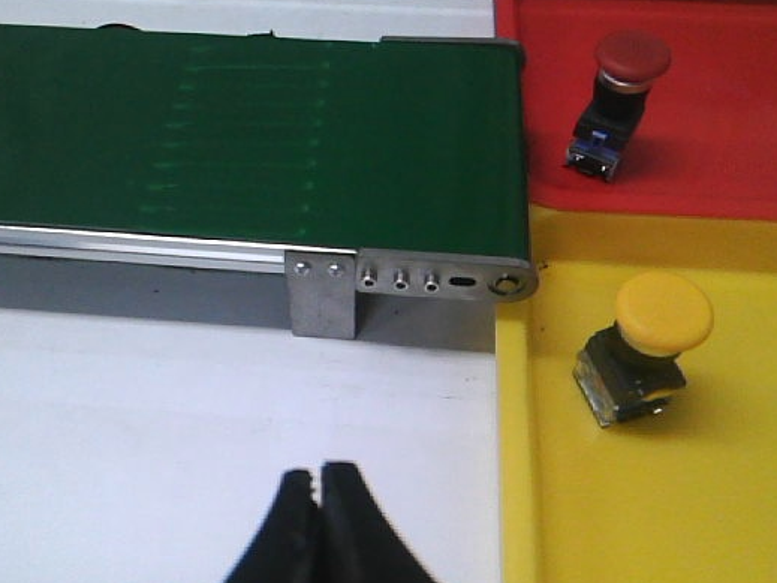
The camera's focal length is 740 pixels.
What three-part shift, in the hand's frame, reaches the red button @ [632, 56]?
Right: 160 mm, up: 65 mm and forward: 311 mm
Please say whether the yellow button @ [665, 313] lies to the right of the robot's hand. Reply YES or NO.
YES
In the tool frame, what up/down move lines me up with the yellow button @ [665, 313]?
Down: 30 mm
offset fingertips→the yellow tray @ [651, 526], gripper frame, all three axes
Right: 144 mm, down: 126 mm and forward: 175 mm
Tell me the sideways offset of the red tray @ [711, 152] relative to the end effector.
Right: 235 mm
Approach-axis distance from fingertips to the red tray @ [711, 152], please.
360 mm
